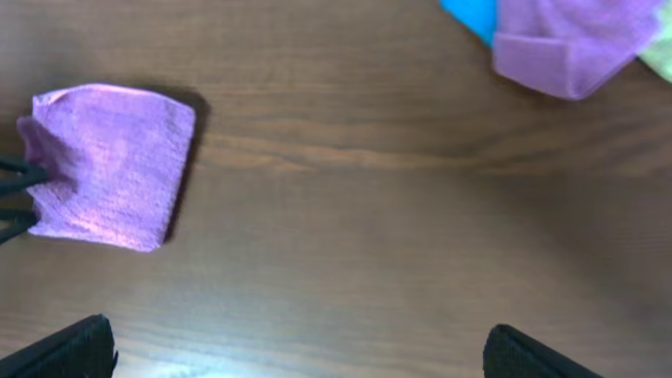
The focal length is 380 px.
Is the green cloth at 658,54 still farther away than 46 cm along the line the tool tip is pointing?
Nope.
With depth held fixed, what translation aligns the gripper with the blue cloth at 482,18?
Right by 17 cm, up by 9 cm.
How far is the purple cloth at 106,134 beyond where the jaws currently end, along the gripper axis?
Approximately 27 cm.
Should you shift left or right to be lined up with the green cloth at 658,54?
Right.
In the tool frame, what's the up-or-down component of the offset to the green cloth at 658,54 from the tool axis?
Up by 6 cm.
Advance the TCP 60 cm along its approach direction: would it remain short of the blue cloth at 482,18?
Nope.
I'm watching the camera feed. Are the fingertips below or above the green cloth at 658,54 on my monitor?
Below.
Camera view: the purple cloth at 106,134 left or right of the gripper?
Left.
